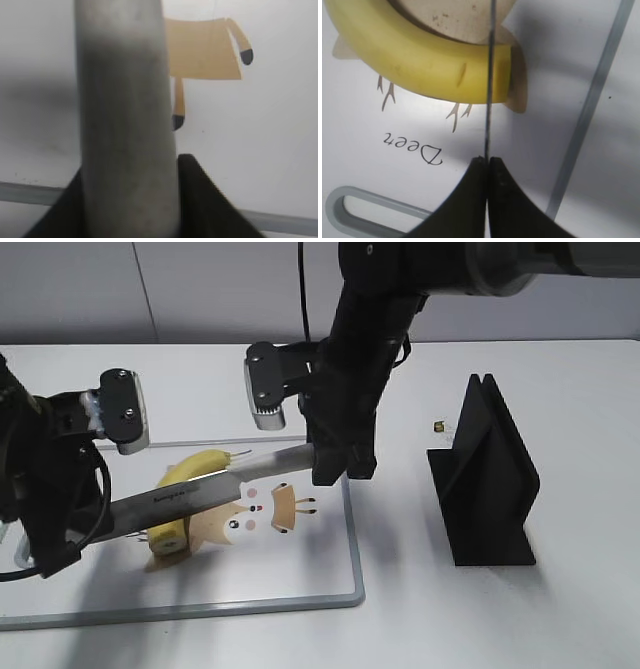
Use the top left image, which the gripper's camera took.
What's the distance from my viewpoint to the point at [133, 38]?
84 mm

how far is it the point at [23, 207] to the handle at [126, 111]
125 mm

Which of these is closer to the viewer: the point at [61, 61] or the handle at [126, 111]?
the handle at [126, 111]

